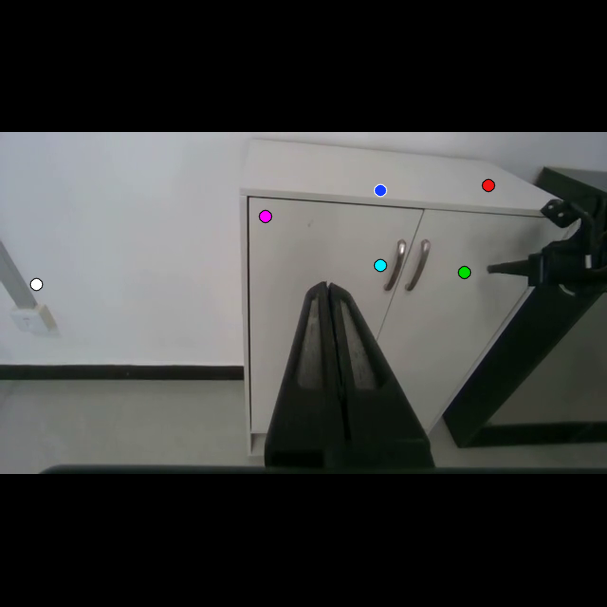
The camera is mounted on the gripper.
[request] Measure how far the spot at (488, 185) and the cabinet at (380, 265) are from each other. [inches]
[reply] About 8.8 inches.
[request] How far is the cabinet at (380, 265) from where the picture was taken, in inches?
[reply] About 17.2 inches.
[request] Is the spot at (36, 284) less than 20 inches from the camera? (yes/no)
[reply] No.
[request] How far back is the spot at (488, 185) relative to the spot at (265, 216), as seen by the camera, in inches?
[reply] About 4.1 inches.
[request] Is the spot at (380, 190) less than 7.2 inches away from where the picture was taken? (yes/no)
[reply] No.
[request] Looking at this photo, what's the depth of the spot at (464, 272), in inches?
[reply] About 18.2 inches.
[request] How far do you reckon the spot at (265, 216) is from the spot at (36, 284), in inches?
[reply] About 26.2 inches.
